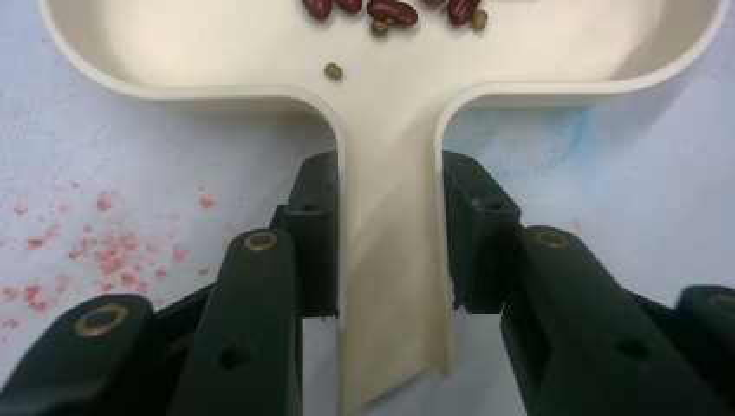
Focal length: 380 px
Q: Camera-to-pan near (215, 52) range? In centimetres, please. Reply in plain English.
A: Maybe 10.6 centimeters.
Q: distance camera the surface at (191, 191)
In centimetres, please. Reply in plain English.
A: Depth: 11.7 centimeters.
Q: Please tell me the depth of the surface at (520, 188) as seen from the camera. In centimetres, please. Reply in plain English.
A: About 11.4 centimeters.
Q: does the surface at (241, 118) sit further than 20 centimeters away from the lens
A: No
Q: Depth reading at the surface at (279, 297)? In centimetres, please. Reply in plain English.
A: Its depth is about 5.6 centimeters.
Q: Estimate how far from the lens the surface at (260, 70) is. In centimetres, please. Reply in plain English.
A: Looks like 10.6 centimeters.
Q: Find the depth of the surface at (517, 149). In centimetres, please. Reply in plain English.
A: 11.4 centimeters.
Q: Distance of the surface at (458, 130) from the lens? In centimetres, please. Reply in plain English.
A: Looks like 10.8 centimeters.
